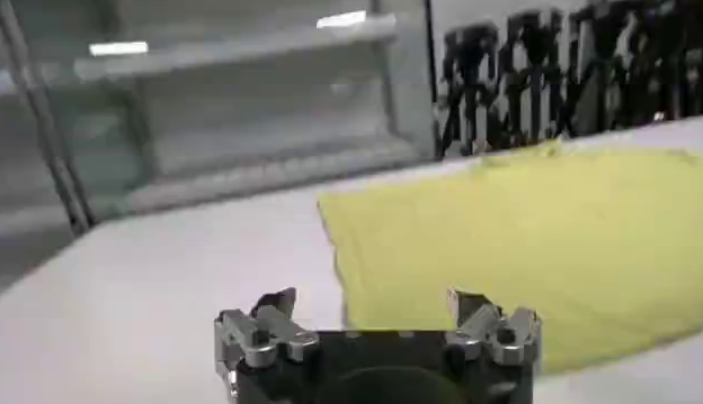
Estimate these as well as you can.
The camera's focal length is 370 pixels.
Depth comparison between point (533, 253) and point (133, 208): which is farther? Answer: Point (133, 208).
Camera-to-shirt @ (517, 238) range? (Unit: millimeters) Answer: Roughly 376 millimetres.
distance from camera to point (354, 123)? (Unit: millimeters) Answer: Roughly 1452 millimetres.
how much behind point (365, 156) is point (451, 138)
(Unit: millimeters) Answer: Roughly 283 millimetres.
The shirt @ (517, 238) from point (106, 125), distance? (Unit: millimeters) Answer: Roughly 1210 millimetres.
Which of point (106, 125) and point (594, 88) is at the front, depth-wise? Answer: Point (106, 125).
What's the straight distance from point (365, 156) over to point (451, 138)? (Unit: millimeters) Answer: Roughly 447 millimetres.
